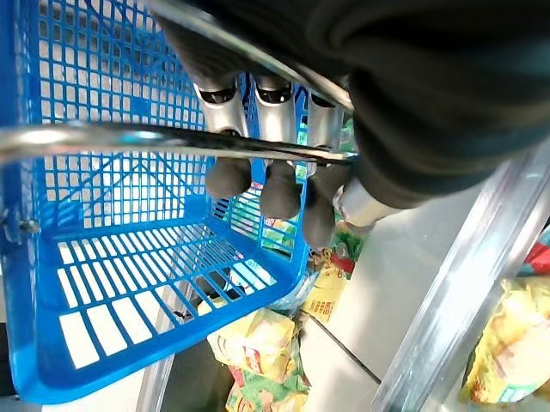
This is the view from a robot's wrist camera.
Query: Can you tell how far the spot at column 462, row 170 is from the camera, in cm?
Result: about 6.4 cm
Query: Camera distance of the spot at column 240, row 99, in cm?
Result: about 12.6 cm
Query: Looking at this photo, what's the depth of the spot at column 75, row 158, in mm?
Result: about 318 mm
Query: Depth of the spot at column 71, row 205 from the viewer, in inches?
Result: about 12.8 in
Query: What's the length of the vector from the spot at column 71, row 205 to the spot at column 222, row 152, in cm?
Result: about 33.7 cm
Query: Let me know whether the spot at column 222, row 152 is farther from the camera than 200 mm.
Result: no
